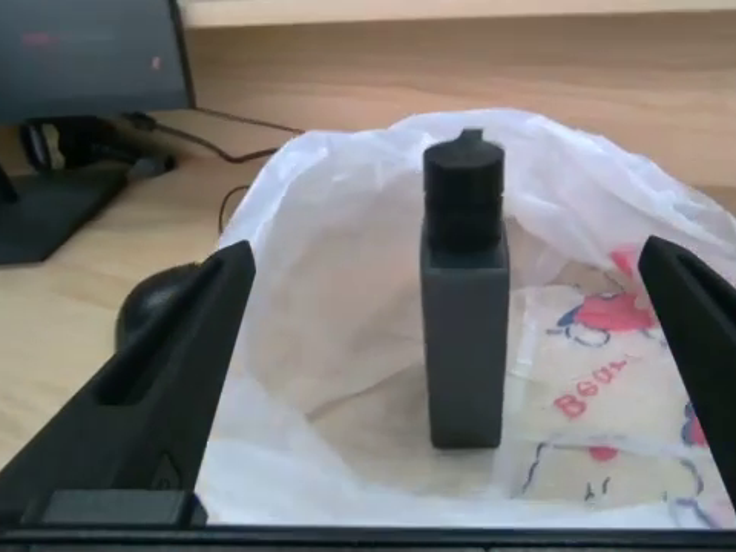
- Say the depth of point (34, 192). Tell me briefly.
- It's about 539 millimeters away.
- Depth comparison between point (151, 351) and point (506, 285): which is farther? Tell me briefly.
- Point (506, 285) is the farther one.
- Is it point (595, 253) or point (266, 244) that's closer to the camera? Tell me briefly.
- It looks like point (266, 244) is nearer.
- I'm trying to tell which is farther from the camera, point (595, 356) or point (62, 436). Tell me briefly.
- That would be point (595, 356).
